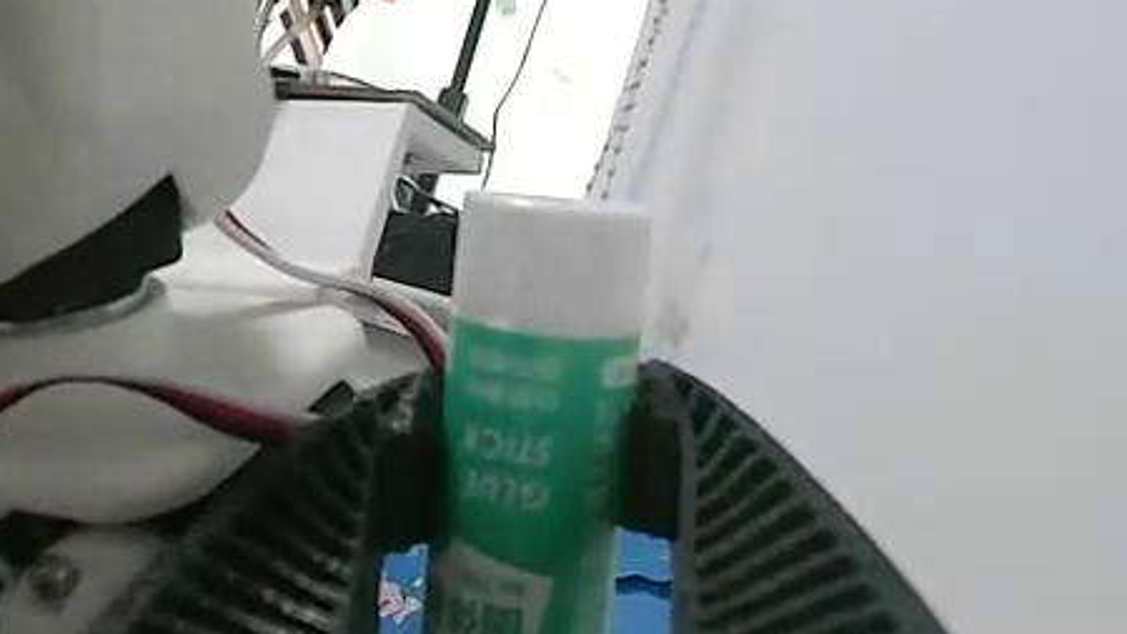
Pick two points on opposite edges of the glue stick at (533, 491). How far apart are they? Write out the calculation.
Real size ≈ 1.8 cm
Edge pixels: (446, 483), (616, 499)
Apparent size = sqrt((616 - 446)^2 + (499 - 483)^2) = 171 px
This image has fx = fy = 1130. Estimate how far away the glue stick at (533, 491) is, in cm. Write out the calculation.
Distance from the camera = focal length * real size / apparent size = 1130 * 1.8 / 171 = 11.9 cm
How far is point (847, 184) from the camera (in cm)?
58.2
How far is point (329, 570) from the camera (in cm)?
9.7
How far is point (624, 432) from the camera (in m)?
0.124
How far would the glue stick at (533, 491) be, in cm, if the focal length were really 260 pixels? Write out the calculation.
Distance from the camera = focal length * real size / apparent size = 260 * 1.8 / 171 = 2.7 cm
